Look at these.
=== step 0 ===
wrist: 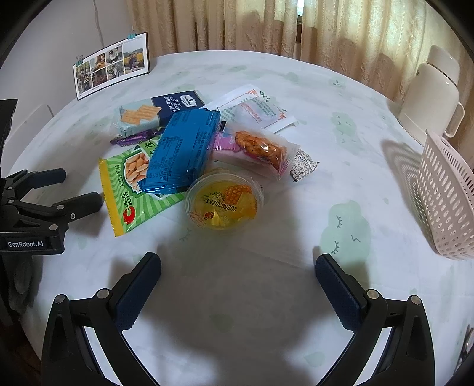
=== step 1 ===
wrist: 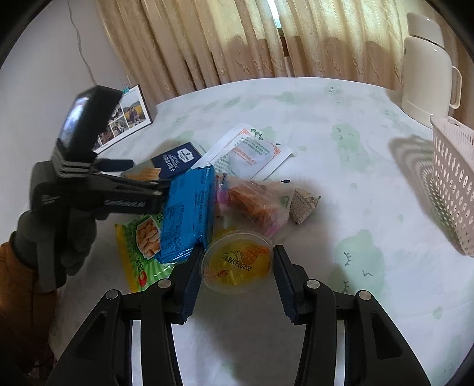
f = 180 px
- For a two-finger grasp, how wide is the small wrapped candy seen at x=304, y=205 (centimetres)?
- 2.0cm
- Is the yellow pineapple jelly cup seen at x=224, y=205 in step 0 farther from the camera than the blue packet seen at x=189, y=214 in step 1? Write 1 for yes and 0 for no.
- 0
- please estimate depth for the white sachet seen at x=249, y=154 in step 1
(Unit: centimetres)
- 18.7cm
